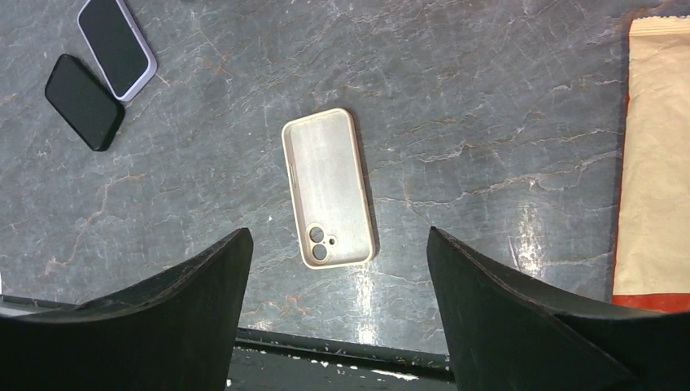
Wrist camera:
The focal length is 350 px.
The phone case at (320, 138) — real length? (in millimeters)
155 mm
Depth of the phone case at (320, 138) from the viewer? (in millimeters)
354 mm
